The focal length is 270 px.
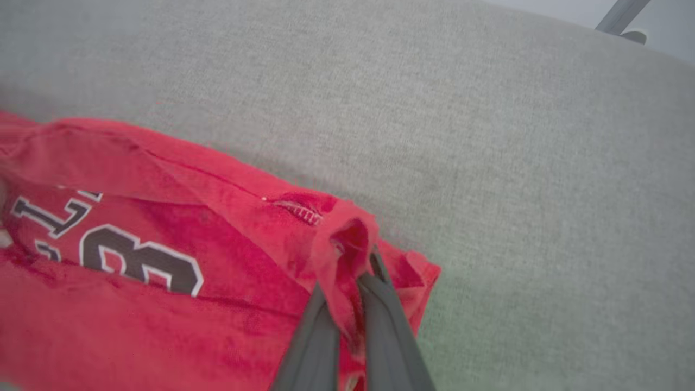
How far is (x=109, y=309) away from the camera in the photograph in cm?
14.1

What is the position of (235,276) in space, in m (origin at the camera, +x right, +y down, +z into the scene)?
(-0.062, 0.046, 0.149)

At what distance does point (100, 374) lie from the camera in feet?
0.428

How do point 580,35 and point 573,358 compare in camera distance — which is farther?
point 580,35

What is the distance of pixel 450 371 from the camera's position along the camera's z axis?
0.142m

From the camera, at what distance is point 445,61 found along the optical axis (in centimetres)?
21.5

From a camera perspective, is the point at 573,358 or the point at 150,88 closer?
the point at 573,358

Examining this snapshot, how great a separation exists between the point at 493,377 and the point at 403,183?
0.388 feet

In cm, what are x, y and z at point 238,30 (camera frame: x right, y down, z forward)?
(-9.3, -14.1, 22.7)

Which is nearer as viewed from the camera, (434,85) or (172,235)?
(172,235)

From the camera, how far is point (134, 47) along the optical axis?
222 mm

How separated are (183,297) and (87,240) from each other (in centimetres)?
7.1

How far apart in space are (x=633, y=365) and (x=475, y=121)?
173 mm

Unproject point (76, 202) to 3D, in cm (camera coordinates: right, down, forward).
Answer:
(-17.2, 0.5, 16.5)

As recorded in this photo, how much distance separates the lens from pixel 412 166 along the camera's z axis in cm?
17.8

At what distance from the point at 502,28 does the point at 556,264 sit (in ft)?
0.674

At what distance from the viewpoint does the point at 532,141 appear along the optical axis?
0.188 metres

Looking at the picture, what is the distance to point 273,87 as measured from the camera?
7.90 inches

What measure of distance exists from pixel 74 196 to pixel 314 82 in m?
0.179

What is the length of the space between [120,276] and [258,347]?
0.090 metres

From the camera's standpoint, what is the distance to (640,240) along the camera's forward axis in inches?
6.50
